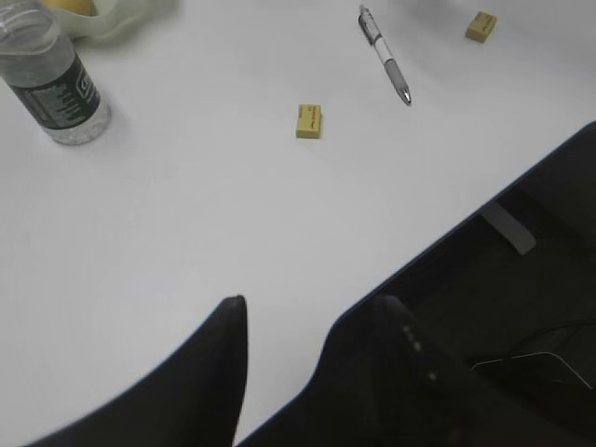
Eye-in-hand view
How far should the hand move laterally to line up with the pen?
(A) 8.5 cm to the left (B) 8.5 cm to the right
B
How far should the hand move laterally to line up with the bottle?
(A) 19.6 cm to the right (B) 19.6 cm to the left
B
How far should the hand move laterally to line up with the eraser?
0.7 cm to the right
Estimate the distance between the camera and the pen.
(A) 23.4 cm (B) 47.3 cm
B
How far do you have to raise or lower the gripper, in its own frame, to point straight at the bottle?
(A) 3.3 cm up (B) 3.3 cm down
A
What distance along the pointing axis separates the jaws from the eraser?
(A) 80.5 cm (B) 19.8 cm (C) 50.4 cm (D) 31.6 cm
D
